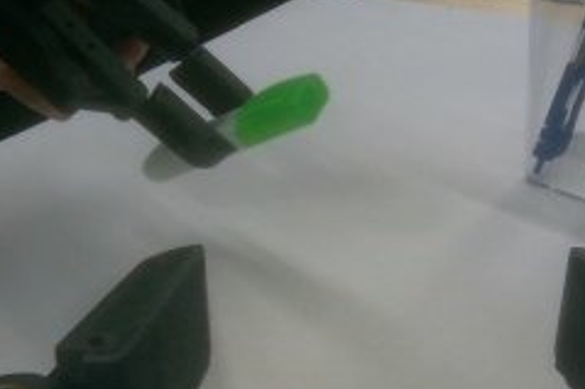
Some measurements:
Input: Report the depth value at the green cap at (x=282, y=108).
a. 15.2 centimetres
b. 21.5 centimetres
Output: b.
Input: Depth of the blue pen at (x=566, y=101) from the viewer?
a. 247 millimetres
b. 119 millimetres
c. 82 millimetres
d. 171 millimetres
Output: a.
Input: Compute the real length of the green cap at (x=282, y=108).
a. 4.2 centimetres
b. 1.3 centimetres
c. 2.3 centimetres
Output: a.
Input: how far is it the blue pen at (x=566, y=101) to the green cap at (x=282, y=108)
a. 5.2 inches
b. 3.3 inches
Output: a.
